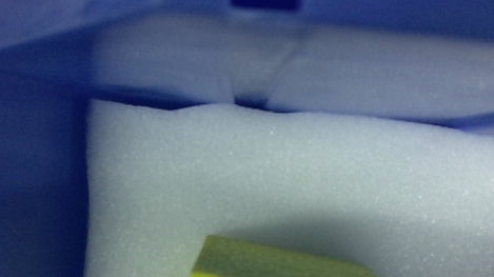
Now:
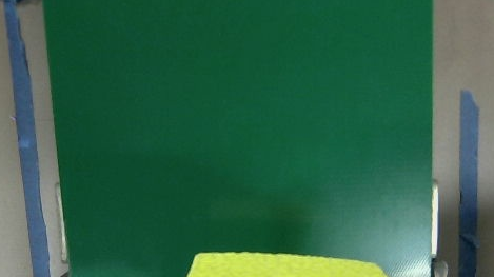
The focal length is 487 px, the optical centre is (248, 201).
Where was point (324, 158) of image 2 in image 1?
out of view
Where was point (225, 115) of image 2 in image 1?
out of view
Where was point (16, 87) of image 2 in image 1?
out of view
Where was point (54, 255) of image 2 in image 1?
out of view
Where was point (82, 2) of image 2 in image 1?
out of view
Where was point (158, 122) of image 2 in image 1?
out of view
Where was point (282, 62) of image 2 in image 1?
out of view
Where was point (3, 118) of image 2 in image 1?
out of view
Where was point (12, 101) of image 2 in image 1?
out of view
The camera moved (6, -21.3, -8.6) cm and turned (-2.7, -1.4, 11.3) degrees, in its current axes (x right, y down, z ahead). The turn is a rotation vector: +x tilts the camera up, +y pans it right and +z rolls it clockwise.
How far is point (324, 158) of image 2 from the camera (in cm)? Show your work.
In image 1: out of view, so can't triangulate
Estimated depth ≈ 19.4 cm
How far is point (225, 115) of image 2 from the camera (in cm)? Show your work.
In image 1: out of view, so can't triangulate
Estimated depth ≈ 19.2 cm
